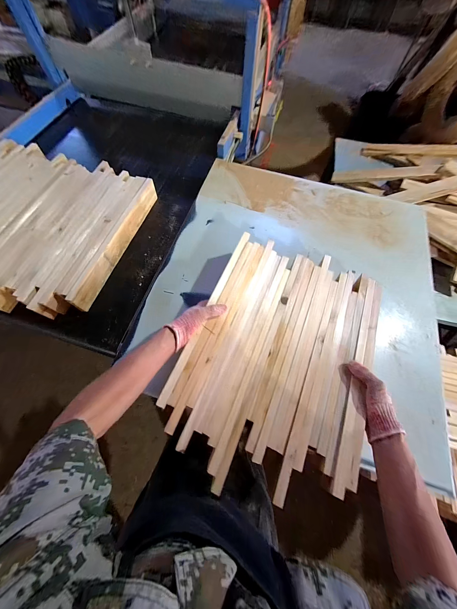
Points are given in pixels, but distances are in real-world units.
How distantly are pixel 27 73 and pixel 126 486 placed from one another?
3.070 m

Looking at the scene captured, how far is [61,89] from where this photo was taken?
1.009m

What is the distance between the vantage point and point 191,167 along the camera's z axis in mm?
876

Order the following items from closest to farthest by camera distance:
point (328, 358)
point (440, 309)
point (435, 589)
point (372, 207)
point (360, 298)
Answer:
point (435, 589)
point (328, 358)
point (360, 298)
point (372, 207)
point (440, 309)

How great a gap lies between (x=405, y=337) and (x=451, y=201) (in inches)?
32.96

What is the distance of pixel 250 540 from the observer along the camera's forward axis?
28.5 cm

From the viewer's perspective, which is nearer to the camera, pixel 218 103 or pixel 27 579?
pixel 27 579

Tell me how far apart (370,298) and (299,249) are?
0.880 ft

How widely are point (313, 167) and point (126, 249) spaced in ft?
6.930

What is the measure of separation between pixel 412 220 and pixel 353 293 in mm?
471

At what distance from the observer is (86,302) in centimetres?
60.2

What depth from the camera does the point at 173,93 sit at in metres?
1.032

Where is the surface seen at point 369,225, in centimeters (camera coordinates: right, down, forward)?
(50.4, -28.1, 76.3)

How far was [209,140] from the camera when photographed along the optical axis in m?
0.959

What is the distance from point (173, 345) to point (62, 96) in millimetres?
1391

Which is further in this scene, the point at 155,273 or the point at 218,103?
the point at 218,103

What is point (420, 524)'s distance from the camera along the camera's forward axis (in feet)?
1.051

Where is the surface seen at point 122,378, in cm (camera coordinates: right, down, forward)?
(-18.9, 13.1, 38.0)

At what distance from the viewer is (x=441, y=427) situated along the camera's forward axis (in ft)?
1.668

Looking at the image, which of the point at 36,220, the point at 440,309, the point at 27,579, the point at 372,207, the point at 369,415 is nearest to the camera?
the point at 27,579

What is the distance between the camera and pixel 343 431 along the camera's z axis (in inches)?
16.62

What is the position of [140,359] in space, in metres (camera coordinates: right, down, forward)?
(-0.169, 0.106, 0.411)

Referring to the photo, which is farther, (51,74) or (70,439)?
(51,74)
